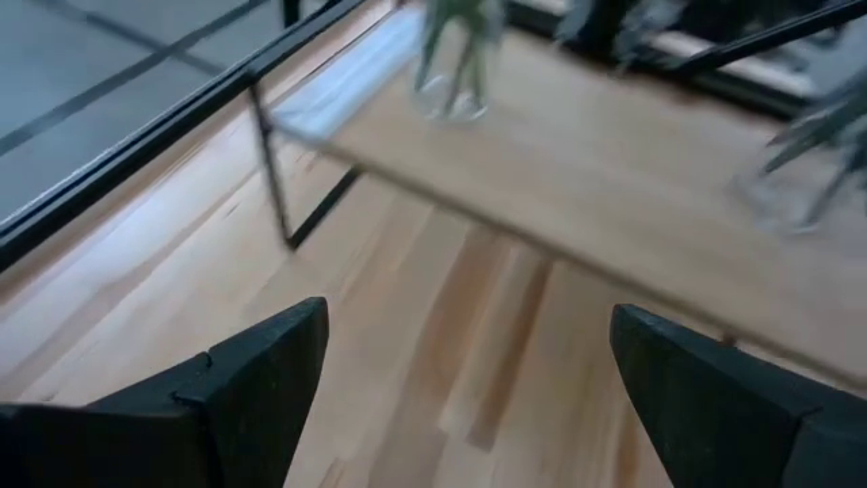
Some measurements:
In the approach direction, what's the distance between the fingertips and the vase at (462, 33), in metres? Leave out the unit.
0.206
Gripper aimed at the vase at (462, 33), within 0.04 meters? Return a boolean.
false
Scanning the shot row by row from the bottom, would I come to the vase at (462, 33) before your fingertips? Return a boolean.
false
